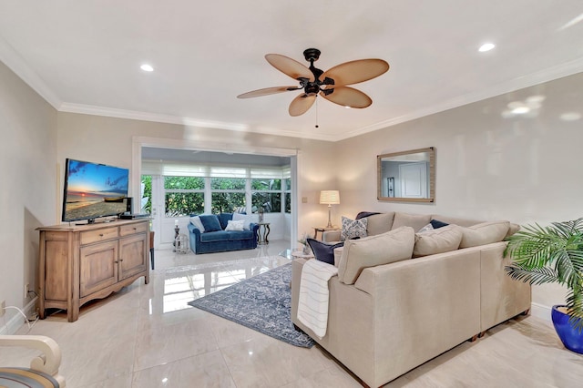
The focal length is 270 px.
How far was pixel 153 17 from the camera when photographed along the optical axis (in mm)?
1940

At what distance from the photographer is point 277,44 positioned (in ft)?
7.47

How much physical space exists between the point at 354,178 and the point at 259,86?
2.95 metres

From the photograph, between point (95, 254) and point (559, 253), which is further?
point (95, 254)

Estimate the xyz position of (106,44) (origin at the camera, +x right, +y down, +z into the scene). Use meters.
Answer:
(-1.57, -1.27, 2.28)

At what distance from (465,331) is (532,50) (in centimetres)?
252

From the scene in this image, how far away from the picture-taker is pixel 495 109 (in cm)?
325

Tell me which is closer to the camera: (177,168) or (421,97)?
(421,97)

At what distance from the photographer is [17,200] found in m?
2.58

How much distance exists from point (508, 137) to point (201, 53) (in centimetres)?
346

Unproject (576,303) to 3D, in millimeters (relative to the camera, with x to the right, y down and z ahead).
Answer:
(2118, 817, 2010)

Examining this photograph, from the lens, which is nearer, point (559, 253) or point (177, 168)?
point (559, 253)

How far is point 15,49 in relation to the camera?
7.74 ft

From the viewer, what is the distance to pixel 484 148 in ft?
11.0

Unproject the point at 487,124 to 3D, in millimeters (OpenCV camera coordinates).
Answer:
(2418, -858, 3328)

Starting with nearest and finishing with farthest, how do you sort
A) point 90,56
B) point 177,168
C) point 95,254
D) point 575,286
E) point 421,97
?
1. point 575,286
2. point 90,56
3. point 95,254
4. point 421,97
5. point 177,168

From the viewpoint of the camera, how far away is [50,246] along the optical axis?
9.03ft

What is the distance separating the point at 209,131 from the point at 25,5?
2908mm

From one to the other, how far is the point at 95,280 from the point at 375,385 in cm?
298

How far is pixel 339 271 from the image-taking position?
1862 mm

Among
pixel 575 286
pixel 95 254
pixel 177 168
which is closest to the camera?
pixel 575 286

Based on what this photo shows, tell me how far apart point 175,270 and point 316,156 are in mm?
3462

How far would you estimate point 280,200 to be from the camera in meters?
8.01
